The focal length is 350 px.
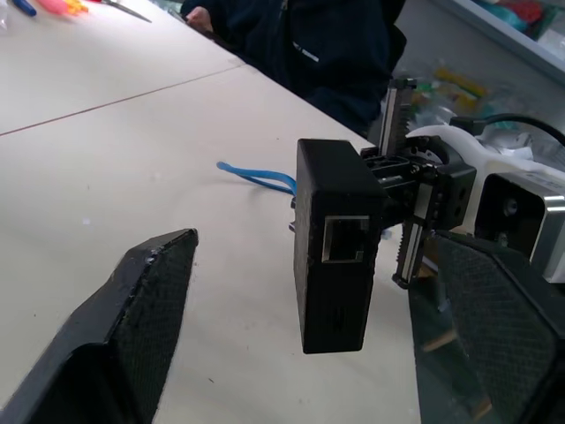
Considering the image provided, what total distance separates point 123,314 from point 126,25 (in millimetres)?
572

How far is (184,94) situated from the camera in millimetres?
430

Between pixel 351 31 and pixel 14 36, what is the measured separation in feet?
2.329

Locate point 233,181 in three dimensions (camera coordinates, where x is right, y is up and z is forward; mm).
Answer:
(-47, 32, 341)

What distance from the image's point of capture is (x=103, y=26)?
1.523 feet

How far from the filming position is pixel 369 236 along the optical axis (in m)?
0.105

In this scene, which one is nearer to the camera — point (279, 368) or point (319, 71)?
point (279, 368)

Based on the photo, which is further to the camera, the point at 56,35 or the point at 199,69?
the point at 199,69

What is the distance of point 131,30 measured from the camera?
0.501 meters

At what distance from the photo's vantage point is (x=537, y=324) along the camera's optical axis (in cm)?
6.1

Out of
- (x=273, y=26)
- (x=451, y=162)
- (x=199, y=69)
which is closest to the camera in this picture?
(x=451, y=162)

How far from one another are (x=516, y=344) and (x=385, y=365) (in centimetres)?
21.3

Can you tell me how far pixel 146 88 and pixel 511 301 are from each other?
1.365ft

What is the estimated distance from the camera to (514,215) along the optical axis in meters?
0.147

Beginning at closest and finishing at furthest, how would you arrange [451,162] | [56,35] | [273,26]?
[451,162], [56,35], [273,26]

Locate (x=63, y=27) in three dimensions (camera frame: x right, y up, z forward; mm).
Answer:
(-256, 218, 402)

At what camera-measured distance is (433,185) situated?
0.551 feet

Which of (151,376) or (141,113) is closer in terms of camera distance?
(151,376)

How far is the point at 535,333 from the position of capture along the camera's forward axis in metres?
0.061

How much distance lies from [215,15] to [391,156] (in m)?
0.841

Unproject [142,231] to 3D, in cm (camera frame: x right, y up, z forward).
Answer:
(-9.7, -1.3, 24.2)

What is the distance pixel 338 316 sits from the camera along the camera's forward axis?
115mm

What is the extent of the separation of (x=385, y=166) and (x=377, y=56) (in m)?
0.789
